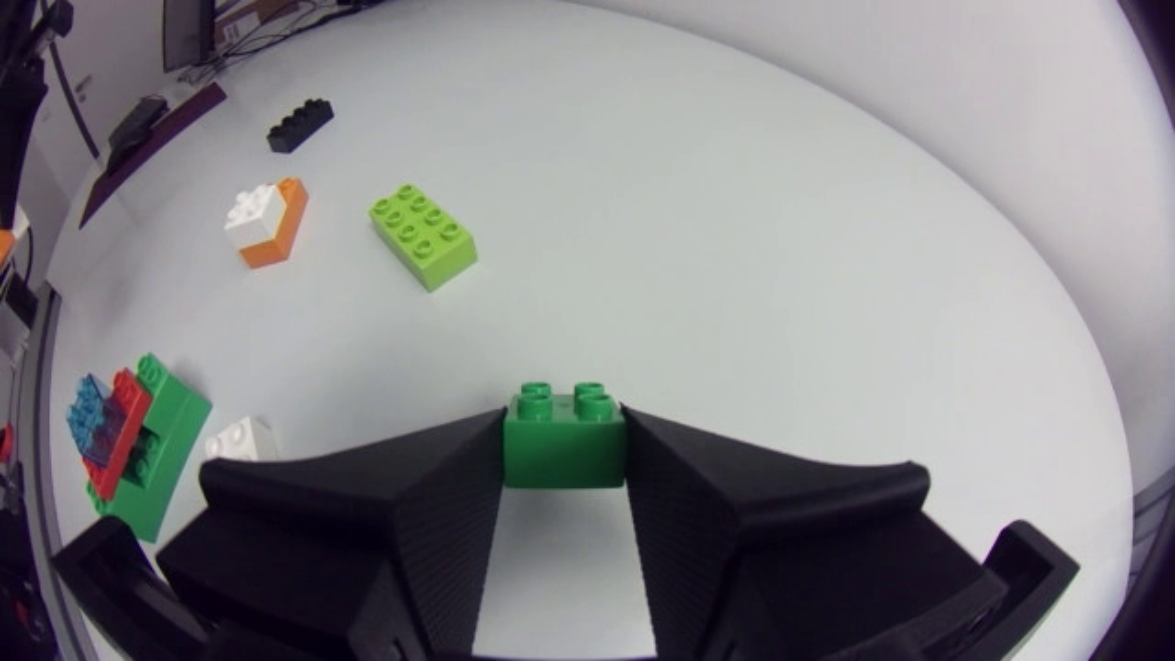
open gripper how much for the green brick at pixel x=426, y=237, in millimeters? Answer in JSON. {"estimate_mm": 32}
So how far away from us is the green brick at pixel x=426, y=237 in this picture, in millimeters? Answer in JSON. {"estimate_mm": 198}
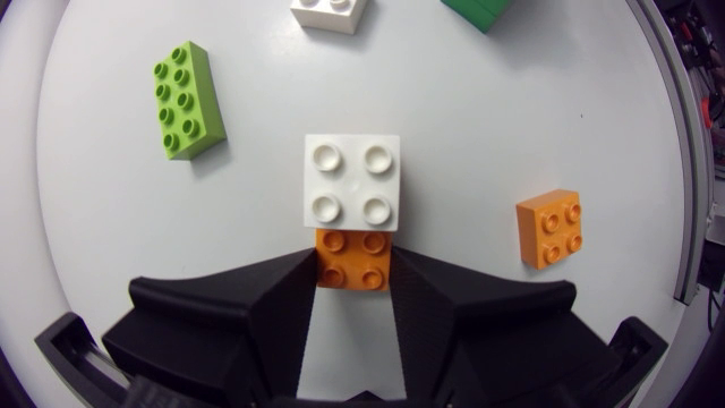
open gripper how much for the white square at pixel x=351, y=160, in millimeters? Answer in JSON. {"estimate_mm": 30}
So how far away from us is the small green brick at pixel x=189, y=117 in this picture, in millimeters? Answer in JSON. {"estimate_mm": 110}
